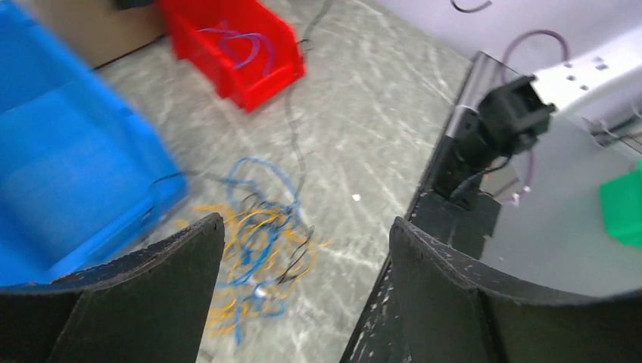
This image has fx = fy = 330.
What is the remaining forward travel for the fingers to reach the blue bin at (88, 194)? Report lengths in centimetres.
13.4
By how much, and which way, is the blue bin off to the side of the gripper? Report lengths in centimetres. Count right as positive.
-25.3
